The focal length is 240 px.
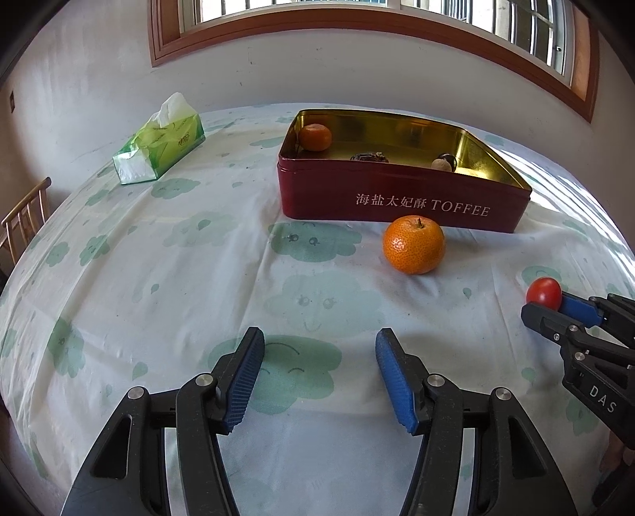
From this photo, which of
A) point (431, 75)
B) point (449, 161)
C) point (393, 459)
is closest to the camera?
point (393, 459)

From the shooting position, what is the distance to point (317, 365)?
118 millimetres

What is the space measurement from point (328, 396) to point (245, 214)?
15.7cm

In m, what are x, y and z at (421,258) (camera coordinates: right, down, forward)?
(0.061, -0.006, 0.137)

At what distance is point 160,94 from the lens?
1.798 ft

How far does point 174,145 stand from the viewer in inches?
10.48

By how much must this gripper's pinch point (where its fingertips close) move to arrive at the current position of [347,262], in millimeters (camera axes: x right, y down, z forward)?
(19, -39, 33)

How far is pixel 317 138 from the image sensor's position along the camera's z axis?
10.42 inches

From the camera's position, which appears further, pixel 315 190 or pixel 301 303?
pixel 315 190

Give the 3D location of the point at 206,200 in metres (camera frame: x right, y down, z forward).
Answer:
(-0.111, -0.068, 0.218)

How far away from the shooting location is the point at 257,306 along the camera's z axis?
14.1 centimetres

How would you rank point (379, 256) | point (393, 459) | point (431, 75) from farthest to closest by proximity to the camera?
point (431, 75) > point (379, 256) > point (393, 459)

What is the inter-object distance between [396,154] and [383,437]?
0.31 m

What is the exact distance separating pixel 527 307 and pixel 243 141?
39.7 cm

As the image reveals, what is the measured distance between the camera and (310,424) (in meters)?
0.10

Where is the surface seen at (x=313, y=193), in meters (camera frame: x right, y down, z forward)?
(-0.004, -0.056, 0.176)

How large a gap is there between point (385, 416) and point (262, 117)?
0.52 meters

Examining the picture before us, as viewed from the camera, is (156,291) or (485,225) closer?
(156,291)

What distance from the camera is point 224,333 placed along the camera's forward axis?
129 mm

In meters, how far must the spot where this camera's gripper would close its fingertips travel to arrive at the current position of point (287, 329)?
0.02

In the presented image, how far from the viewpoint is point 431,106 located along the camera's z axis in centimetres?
52.3

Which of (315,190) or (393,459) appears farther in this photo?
(315,190)

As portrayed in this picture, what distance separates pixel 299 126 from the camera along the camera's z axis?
10.62 inches

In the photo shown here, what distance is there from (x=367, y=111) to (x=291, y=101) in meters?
0.44

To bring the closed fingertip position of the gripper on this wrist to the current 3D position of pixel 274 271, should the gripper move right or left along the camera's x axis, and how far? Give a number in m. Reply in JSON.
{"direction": "left", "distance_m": 0.029}

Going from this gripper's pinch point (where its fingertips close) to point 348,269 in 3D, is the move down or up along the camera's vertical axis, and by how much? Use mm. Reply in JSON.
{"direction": "up", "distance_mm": 34}

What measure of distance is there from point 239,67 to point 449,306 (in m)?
0.78
